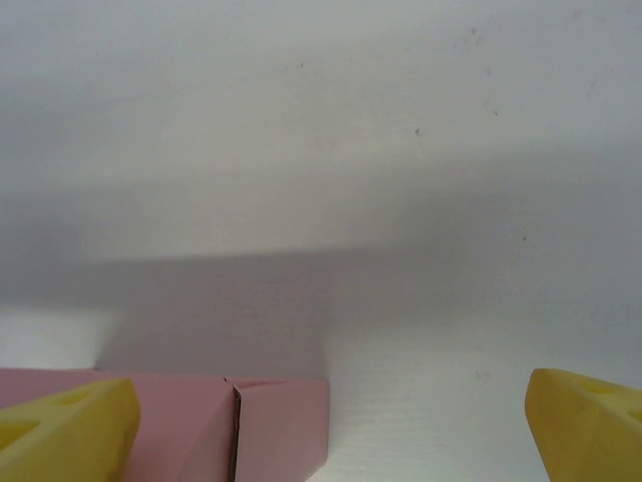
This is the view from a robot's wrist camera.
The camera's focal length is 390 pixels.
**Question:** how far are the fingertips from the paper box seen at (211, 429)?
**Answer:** roughly 36 mm

